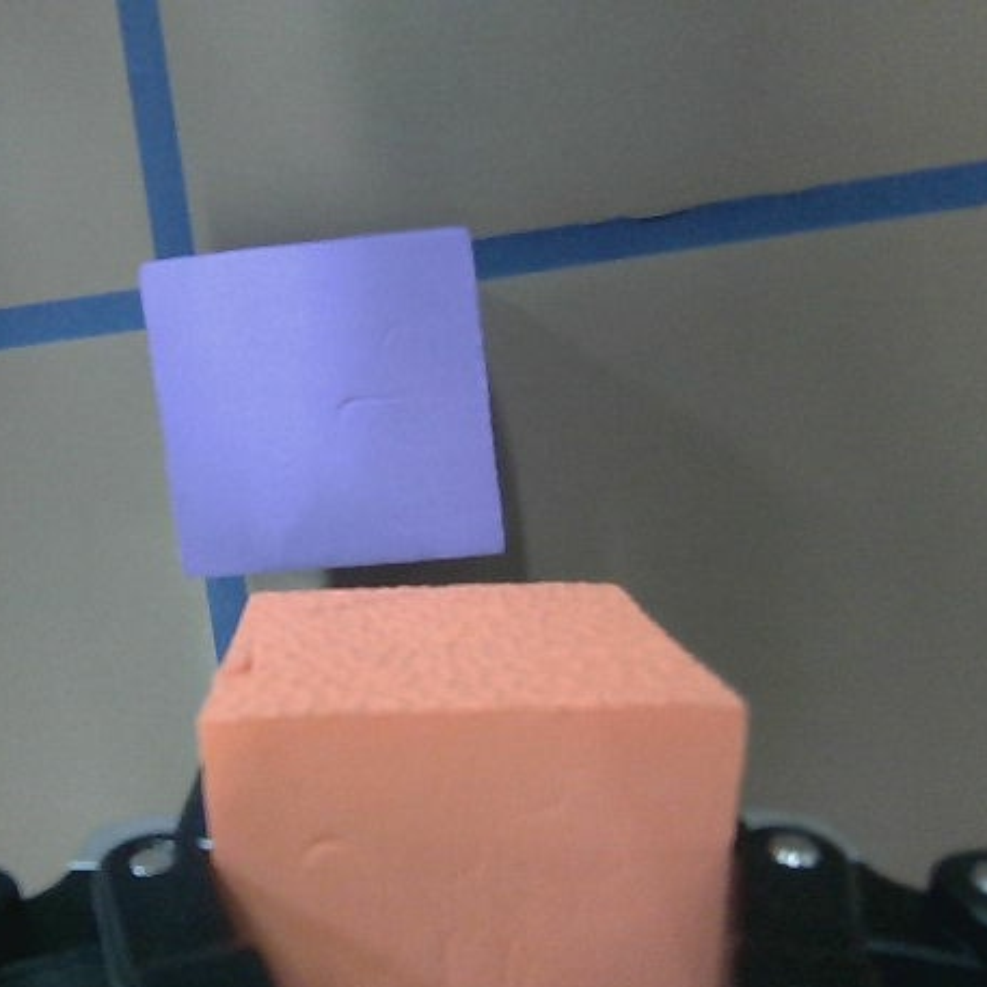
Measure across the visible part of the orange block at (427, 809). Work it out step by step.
Real size ≈ 5.5 cm
Endpoints: (208, 809), (735, 809)
Size in pixels = 735 - 208 = 527 px
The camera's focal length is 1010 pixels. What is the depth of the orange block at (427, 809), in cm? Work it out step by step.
Depth = focal length * real size / size in pixels = 1010 * 5.5 / 527 = 10.5 cm
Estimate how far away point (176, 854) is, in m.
0.109
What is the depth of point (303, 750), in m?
0.104
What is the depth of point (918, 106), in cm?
22.6
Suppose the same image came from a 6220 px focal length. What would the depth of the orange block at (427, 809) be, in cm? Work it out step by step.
Depth = focal length * real size / size in pixels = 6220 * 5.5 / 527 = 64.9 cm
